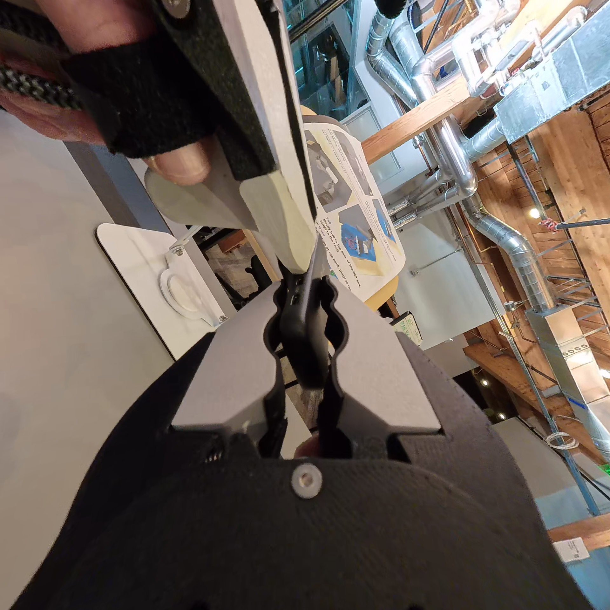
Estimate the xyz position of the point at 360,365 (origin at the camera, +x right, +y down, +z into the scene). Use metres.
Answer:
(0.017, 0.019, 0.080)

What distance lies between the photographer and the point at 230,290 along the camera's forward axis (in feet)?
6.743

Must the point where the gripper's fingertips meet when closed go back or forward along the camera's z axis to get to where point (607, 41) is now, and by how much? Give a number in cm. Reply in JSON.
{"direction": "forward", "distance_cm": 105.4}

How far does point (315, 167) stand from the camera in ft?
1.284

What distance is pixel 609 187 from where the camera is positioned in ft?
7.412

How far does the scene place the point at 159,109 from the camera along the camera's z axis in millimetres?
70

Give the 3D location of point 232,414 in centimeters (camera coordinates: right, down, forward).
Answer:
(-1.8, 2.8, 6.5)

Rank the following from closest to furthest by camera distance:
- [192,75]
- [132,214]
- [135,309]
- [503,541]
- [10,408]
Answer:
[503,541], [192,75], [10,408], [135,309], [132,214]

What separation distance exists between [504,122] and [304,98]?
3.674 meters

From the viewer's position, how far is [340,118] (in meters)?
4.152

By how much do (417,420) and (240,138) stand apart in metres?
0.090

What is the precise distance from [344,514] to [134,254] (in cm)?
39.1

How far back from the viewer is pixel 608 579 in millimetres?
4268

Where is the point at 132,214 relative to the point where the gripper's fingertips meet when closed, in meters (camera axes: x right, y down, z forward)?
(-0.260, -0.121, 0.233)

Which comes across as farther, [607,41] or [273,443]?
[607,41]

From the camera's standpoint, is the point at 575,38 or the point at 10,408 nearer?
the point at 10,408

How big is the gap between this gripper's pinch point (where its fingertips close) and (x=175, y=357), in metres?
0.242

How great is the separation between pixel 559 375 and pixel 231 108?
431.2 centimetres

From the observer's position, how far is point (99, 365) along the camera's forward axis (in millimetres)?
235

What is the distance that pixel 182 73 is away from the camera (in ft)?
0.216

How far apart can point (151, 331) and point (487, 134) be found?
119.51 inches

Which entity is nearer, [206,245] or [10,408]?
[10,408]

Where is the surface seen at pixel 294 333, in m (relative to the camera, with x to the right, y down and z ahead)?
(-0.004, 0.011, 0.096)

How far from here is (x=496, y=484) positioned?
5.3cm

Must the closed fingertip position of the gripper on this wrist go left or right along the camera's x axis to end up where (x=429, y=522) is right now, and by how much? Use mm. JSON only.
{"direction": "right", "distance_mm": 21}

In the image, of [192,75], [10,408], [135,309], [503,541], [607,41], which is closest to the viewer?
[503,541]

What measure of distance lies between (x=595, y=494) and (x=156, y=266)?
7.394 metres
